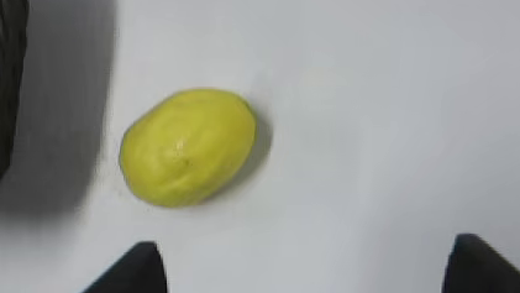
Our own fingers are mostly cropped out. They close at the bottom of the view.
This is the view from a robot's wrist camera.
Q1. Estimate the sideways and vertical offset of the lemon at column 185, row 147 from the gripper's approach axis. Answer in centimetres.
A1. Left: 6.1 centimetres; down: 5.2 centimetres.

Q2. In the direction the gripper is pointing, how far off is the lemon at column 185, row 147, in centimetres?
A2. About 19.7 centimetres.

